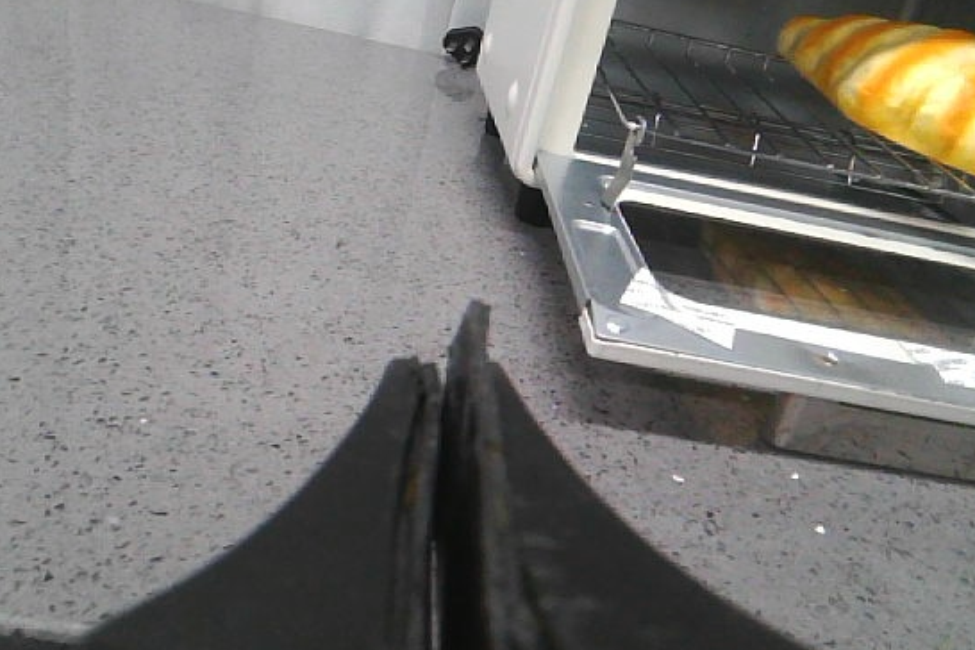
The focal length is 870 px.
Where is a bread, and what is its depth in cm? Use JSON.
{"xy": [929, 86], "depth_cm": 40.4}
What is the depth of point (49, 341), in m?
0.264
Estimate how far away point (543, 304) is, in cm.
35.9
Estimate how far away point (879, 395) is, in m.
0.282
